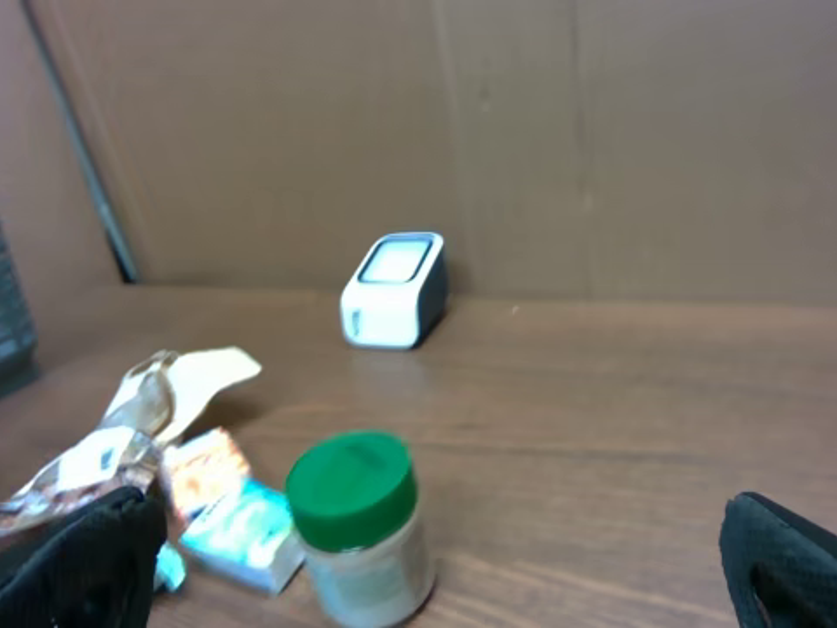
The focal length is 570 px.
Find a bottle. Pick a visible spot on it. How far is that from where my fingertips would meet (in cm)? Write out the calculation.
Where the fingertips would meet: pixel (450, 519), depth: about 9.5 cm
Bottle: pixel (349, 480), depth: about 28.2 cm
Ahead = object depth - fingertip depth = 28.2 - 9.5 = 18.7 cm
Right of the fingertips: about -5.1 cm
Down from the fingertips: about 4.9 cm
Distance = sqrt(ahead^2 + right^2 + down^2) = sqrt(18.7^2 + (-5.1)^2 + 4.9^2) = 20.0 cm
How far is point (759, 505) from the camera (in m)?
0.087
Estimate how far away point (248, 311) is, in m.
0.778
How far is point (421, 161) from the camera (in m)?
0.668
